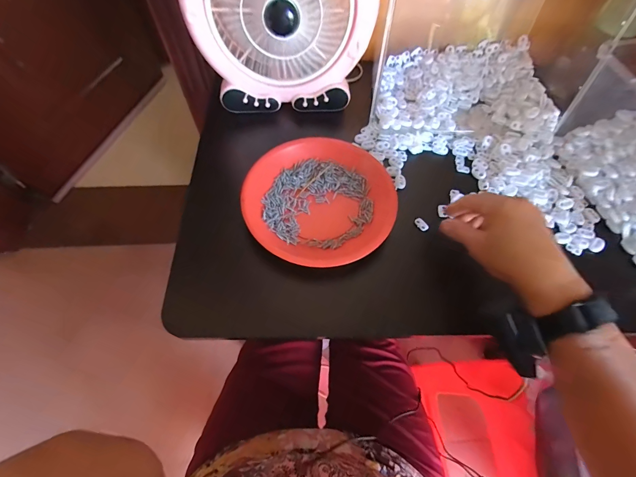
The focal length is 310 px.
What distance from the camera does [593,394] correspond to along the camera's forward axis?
0.867ft

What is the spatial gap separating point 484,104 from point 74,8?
148.0 centimetres

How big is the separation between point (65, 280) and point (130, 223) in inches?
13.55

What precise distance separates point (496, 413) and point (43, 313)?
1381mm

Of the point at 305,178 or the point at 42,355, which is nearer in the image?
the point at 305,178

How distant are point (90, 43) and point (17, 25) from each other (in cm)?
26.7

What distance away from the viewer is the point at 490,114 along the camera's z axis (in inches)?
19.95

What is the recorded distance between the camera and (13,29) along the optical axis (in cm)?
100.5

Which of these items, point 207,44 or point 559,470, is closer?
point 207,44

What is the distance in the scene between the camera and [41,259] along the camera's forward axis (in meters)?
1.124

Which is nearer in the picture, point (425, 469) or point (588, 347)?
point (588, 347)

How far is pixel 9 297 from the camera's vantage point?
3.555 ft

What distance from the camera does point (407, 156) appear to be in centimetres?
47.3

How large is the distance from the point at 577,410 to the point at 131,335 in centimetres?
121.5

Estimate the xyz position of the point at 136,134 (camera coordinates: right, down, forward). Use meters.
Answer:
(-0.916, -0.524, 1.577)

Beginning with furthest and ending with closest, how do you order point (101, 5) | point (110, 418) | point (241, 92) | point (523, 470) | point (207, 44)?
1. point (101, 5)
2. point (110, 418)
3. point (523, 470)
4. point (241, 92)
5. point (207, 44)

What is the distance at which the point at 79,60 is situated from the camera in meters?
1.256

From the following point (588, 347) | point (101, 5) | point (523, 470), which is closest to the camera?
point (588, 347)

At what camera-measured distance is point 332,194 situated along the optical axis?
43.0cm

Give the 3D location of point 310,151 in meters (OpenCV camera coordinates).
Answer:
(-0.011, -0.125, 0.451)

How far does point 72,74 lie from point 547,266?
169.8cm

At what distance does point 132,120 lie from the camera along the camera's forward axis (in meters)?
1.540

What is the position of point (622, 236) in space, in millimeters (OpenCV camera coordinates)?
(398, -3, 408)
